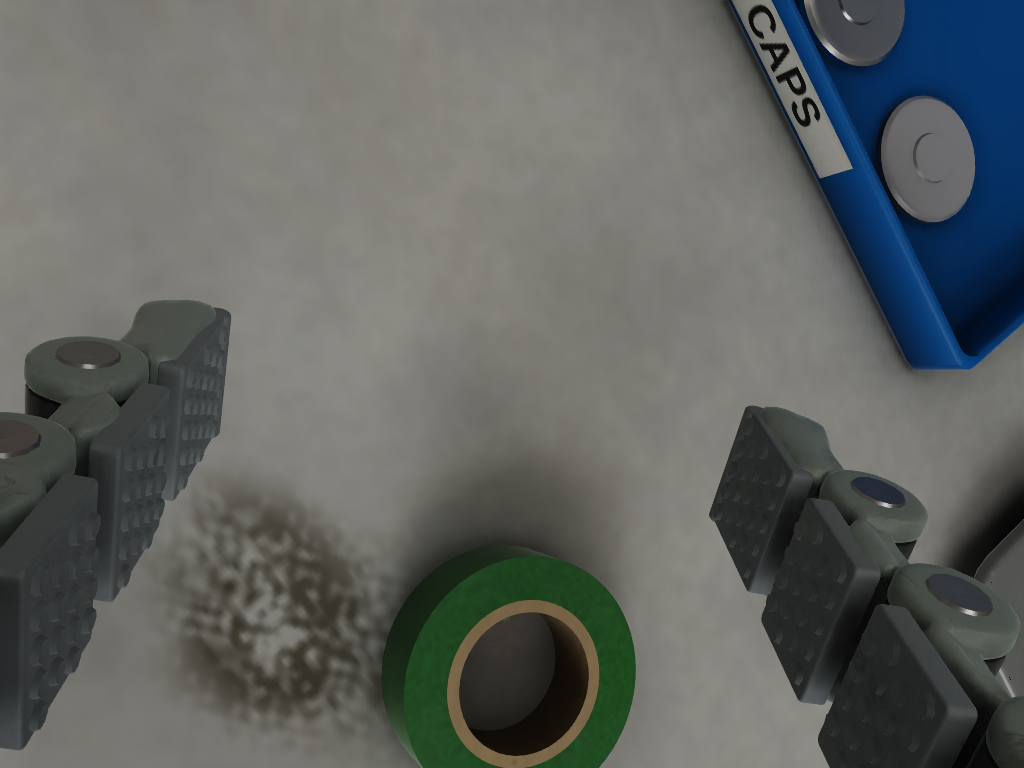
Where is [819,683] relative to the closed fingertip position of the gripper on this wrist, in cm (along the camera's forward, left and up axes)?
(-2.4, -4.5, -2.9)

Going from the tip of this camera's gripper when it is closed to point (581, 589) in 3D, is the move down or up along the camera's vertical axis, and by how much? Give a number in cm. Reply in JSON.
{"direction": "down", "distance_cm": 4.1}

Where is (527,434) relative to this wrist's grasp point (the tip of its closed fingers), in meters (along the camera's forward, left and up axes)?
(0.106, -0.008, -0.003)

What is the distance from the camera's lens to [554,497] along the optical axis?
258 mm

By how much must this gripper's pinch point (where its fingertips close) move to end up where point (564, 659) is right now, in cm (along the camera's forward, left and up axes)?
(10.3, -1.8, -6.2)

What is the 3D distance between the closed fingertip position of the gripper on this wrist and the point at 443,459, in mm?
98

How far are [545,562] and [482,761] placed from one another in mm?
49

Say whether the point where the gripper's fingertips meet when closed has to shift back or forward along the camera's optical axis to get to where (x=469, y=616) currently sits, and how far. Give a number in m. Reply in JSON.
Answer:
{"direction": "forward", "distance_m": 0.078}

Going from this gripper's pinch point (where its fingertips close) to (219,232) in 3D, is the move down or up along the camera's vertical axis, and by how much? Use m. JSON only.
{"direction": "up", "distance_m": 0.046}

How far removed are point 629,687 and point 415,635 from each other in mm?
60

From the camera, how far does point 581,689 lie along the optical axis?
242 millimetres

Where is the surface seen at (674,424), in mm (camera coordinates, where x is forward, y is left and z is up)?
(273, -47, -12)

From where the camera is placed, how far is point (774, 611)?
13.8cm

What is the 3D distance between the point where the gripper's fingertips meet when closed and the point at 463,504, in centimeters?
10.1

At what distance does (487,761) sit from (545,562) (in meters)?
0.049

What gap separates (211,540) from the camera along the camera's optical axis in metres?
0.223

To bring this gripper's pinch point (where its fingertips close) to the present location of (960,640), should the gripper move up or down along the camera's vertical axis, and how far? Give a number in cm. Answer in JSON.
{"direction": "down", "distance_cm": 1.9}

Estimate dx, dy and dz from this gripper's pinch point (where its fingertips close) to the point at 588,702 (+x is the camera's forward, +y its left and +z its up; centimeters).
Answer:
(9.1, -2.4, -6.9)

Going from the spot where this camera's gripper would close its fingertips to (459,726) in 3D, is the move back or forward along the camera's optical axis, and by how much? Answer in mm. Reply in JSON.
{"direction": "forward", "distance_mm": 77}

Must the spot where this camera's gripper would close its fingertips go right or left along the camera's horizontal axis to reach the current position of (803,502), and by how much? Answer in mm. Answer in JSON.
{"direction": "right", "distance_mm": 48}
